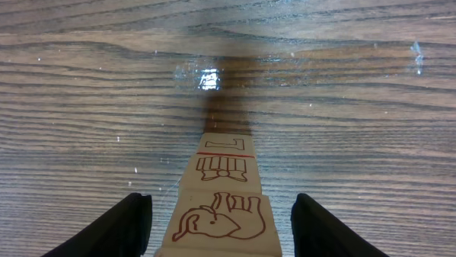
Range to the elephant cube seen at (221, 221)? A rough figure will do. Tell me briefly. The elephant cube seen at (221, 221) has a depth from the camera of 3 in.
